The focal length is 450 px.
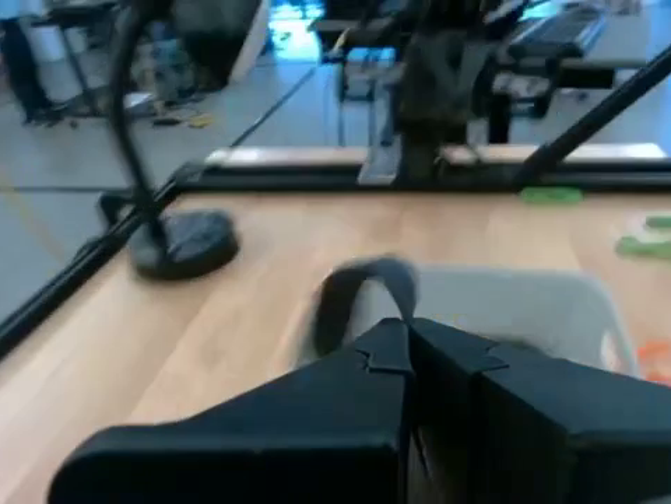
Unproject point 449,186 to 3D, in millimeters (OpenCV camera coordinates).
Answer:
(156, -89, 611)

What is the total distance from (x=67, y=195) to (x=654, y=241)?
3.22 m

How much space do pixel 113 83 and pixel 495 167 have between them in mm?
476

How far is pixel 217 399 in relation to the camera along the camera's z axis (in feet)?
1.20

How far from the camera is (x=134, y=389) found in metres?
0.38

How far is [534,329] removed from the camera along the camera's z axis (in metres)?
0.35

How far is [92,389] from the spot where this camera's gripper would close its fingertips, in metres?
0.37

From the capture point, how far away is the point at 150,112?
4036 millimetres

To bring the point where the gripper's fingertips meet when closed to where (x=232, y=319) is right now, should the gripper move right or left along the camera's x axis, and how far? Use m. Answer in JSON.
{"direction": "left", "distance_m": 0.115}

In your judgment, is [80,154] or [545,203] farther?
[80,154]

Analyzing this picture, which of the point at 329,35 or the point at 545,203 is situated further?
the point at 329,35

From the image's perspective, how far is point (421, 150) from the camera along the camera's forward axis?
1.995 ft

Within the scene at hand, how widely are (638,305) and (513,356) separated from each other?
40.9 cm

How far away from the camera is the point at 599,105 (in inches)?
20.55

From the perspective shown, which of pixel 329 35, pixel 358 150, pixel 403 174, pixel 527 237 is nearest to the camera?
pixel 527 237

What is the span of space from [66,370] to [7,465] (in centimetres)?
9.1

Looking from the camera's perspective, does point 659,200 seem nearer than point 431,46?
No

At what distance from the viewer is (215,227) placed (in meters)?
0.54

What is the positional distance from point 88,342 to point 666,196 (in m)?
0.68

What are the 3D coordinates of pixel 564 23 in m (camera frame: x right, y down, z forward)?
(0.556, -0.556, 1.069)

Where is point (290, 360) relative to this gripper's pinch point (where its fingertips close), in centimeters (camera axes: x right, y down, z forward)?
(-5.4, 7.3, 28.3)

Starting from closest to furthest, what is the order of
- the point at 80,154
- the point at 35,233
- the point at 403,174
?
the point at 403,174
the point at 35,233
the point at 80,154

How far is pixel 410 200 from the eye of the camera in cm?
61.2

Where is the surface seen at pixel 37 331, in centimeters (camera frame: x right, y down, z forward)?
(-30.0, 7.9, 46.7)

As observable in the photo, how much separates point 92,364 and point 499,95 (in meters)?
0.43

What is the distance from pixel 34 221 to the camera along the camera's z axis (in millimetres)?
2674

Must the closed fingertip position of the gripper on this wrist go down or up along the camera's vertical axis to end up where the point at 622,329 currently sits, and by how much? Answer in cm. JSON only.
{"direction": "down", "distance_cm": 2.8}
